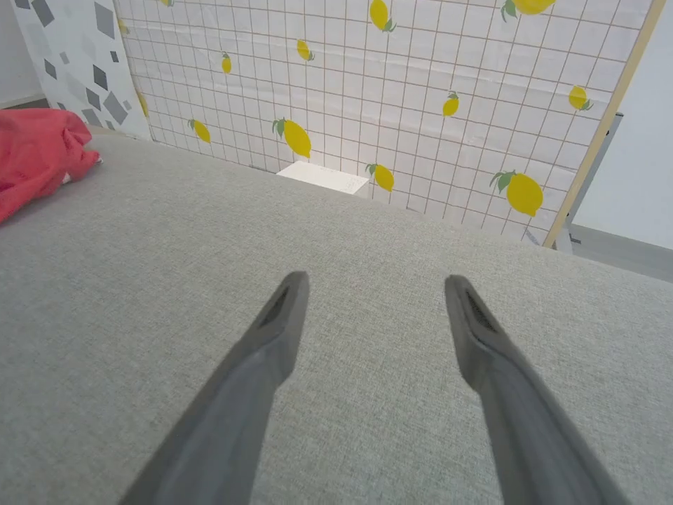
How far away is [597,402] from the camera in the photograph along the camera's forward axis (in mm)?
173

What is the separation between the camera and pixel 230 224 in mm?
300

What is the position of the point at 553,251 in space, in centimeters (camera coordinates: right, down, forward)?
(19.8, -0.1, 30.0)

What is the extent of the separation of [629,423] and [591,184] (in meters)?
0.833

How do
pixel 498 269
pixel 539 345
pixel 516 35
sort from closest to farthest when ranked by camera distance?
pixel 539 345
pixel 498 269
pixel 516 35

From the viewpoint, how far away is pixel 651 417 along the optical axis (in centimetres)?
16.6

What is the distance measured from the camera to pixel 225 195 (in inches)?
13.61

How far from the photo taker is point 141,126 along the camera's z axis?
46.41 inches

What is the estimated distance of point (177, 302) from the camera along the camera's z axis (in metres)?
0.225

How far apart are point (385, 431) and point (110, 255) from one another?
8.91 inches

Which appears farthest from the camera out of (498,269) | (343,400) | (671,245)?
(671,245)

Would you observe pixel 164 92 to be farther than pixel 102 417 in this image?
Yes

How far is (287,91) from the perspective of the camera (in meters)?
0.868

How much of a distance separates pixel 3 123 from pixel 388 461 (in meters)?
0.423

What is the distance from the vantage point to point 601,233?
0.841 m

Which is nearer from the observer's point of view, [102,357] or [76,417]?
[76,417]

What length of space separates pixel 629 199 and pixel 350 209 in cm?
82.5

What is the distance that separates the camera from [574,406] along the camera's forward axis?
0.562ft

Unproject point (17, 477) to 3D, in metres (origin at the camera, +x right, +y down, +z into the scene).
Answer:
(-0.135, 0.095, 0.149)

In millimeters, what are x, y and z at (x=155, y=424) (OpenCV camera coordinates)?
(-83, 80, 165)

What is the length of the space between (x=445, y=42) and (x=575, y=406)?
27.35 inches

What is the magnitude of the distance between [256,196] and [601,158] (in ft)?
2.695

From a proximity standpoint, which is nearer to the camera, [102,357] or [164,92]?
[102,357]
